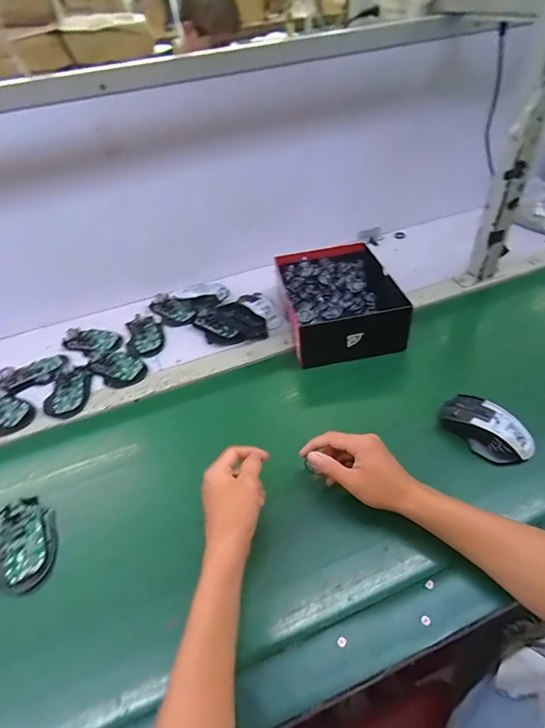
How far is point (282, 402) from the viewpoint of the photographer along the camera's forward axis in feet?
2.012

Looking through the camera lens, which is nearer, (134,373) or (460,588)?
(460,588)

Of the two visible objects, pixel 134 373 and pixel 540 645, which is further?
pixel 134 373

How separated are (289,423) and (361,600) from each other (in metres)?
0.254

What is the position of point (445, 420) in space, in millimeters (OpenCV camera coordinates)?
(235, 77, 540)

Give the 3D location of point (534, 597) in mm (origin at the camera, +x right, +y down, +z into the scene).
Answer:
(254, 226, 384)

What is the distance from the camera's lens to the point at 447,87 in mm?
806

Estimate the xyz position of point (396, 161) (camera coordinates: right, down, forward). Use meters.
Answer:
(0.338, -0.549, 1.079)

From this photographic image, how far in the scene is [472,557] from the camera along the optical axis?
0.411 meters

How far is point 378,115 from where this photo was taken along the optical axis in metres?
0.965

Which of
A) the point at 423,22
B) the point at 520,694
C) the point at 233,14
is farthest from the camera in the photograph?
the point at 233,14

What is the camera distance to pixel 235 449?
463mm

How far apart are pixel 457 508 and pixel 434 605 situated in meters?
0.099

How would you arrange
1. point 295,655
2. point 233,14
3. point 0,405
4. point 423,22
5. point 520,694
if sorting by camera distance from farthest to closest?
point 233,14 → point 423,22 → point 0,405 → point 520,694 → point 295,655

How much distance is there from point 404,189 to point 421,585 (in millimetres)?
1065

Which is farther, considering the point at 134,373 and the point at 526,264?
the point at 526,264

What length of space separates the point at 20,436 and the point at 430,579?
598 mm

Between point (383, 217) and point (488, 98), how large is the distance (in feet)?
1.698

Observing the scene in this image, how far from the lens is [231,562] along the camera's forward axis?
0.379 m

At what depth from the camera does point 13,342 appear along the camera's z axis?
794 mm

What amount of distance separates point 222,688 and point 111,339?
0.605 m

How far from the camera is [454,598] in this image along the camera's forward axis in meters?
0.405

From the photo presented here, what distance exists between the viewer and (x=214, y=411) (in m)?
0.611
